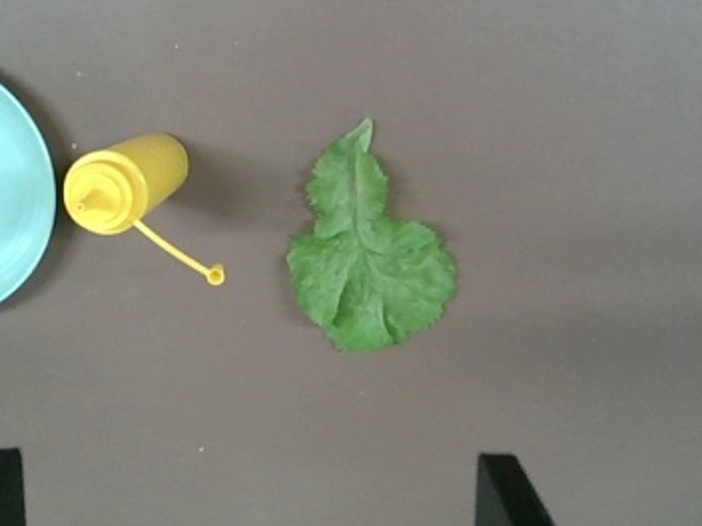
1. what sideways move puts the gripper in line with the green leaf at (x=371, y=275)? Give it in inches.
Right by 2.4 inches
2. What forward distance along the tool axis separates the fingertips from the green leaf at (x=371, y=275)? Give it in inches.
About 15.7 inches
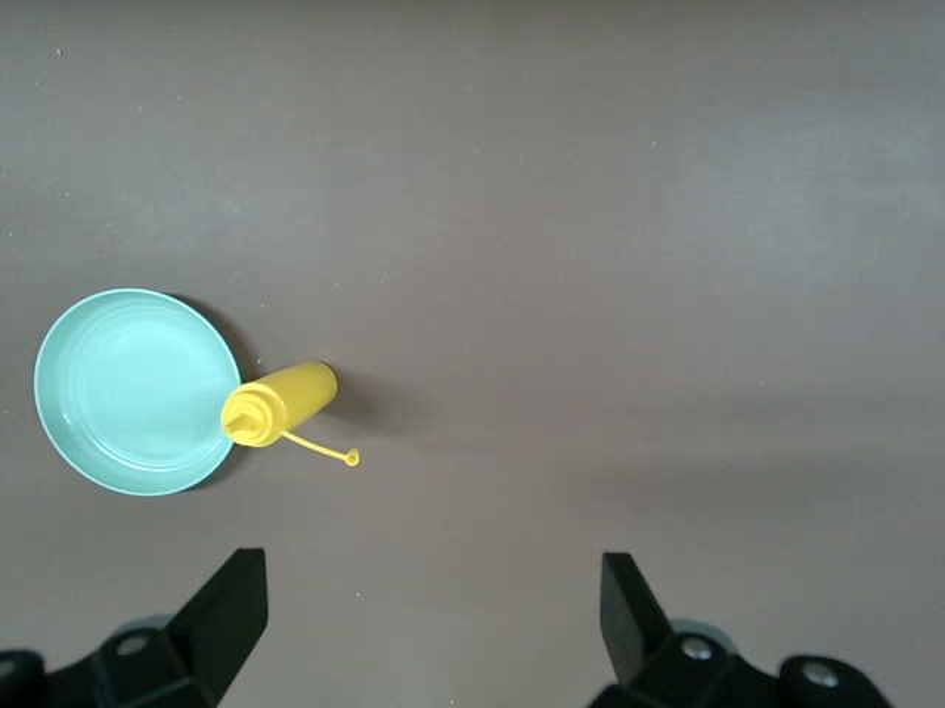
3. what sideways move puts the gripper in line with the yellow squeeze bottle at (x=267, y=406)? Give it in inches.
Left by 5.2 inches
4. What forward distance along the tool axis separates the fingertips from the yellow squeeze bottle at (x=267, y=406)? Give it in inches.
About 9.2 inches
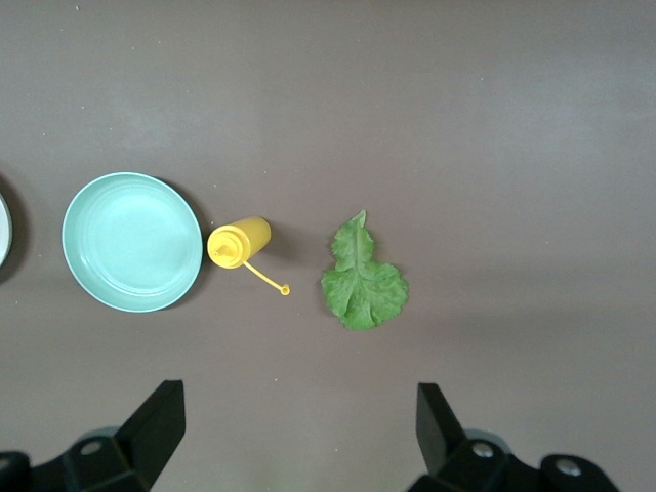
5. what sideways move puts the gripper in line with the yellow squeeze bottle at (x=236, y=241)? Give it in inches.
Left by 3.4 inches
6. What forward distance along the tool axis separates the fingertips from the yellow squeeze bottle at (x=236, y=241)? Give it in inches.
About 10.3 inches
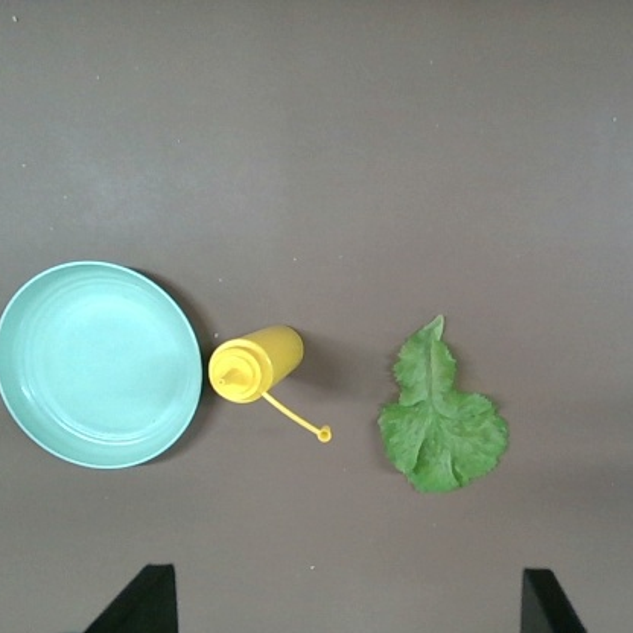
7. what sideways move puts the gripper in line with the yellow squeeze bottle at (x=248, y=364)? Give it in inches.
Left by 3.5 inches
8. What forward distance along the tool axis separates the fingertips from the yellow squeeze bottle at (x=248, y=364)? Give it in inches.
About 10.3 inches
